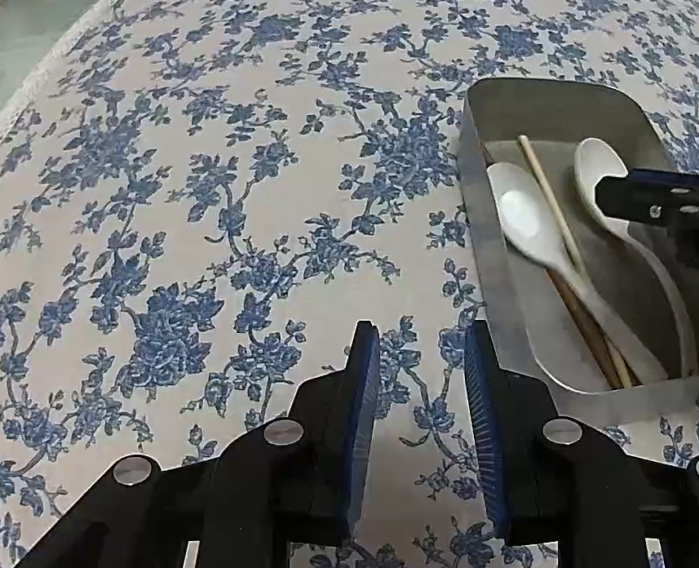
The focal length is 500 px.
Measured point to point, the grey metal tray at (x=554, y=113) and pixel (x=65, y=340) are 34.3 centimeters apart.
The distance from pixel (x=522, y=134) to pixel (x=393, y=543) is 27.1 centimeters.
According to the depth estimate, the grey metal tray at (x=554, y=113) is 30.8 centimeters from the camera.
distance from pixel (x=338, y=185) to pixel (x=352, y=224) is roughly 3.3 centimeters
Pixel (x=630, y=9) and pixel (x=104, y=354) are 64.5 centimeters apart.
